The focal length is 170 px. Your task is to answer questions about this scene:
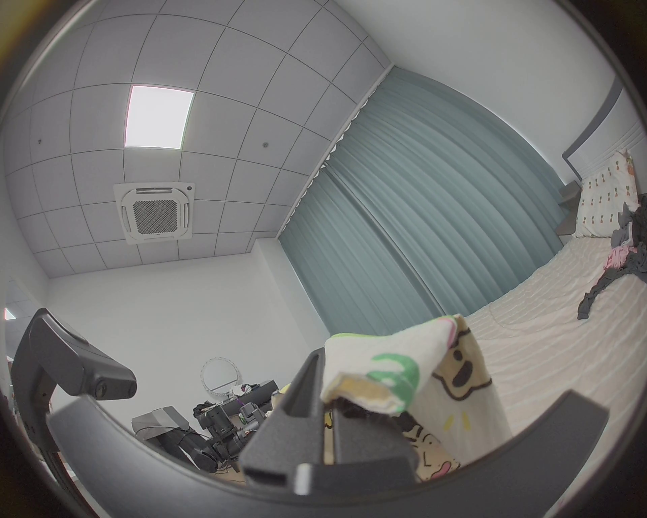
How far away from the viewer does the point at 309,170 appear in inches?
95.37

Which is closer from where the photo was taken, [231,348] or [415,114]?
[415,114]

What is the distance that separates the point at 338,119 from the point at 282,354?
133.03 inches

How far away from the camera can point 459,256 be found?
136.3 centimetres

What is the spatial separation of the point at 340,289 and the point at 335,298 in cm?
18.3

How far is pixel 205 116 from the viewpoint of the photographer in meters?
1.13

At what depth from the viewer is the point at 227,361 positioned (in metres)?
1.92

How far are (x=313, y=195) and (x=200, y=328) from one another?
2548mm

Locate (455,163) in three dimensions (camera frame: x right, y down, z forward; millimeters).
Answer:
(1243, -903, 1261)

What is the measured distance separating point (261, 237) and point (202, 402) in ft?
8.95

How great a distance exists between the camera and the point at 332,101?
63.44 inches

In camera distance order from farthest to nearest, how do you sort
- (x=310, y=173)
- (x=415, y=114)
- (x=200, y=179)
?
1. (x=310, y=173)
2. (x=200, y=179)
3. (x=415, y=114)

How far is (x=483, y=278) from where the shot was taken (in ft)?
4.00

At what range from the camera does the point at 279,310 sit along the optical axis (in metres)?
2.71

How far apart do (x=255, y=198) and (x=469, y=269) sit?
8.876ft

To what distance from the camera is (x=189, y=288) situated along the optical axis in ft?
7.37

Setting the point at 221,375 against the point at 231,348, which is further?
the point at 231,348

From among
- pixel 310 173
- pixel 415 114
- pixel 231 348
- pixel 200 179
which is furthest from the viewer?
pixel 310 173

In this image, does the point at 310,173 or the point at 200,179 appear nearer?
the point at 200,179

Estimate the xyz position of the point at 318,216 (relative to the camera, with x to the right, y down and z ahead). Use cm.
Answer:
(-5.7, -63.9, 255.7)

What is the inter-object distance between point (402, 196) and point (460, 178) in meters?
0.61

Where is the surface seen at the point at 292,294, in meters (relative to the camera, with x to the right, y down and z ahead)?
(-0.490, 0.565, 2.752)

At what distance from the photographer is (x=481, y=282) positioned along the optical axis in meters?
1.24
